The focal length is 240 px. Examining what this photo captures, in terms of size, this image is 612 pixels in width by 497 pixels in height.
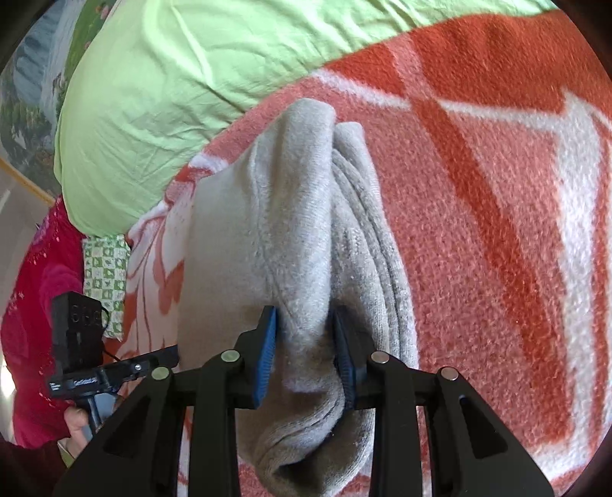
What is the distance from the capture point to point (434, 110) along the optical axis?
0.493 feet

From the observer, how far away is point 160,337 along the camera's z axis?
35.5 centimetres

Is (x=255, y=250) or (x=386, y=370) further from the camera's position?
(x=255, y=250)

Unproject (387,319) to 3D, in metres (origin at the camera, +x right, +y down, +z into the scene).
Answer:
(0.040, 0.033, 0.104)

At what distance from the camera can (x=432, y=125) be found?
0.148 meters

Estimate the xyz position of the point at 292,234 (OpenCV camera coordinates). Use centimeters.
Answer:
(-0.6, -0.9, 12.6)

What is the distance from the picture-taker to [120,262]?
0.614m

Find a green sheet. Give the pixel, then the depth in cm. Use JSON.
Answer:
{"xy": [184, 96], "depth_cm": 23.4}

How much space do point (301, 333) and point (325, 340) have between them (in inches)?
0.49

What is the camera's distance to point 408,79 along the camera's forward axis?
174 mm

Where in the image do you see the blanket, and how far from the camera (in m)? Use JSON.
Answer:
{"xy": [497, 229], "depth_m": 0.105}

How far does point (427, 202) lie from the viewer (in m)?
0.138

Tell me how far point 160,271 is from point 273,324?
0.411m

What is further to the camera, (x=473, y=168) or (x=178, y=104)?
(x=178, y=104)

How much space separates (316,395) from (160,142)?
41.3cm

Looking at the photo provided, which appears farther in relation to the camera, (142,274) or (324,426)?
(142,274)

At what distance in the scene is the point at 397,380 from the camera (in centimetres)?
6.4

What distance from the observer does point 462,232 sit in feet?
0.395

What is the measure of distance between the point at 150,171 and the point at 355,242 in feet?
1.475
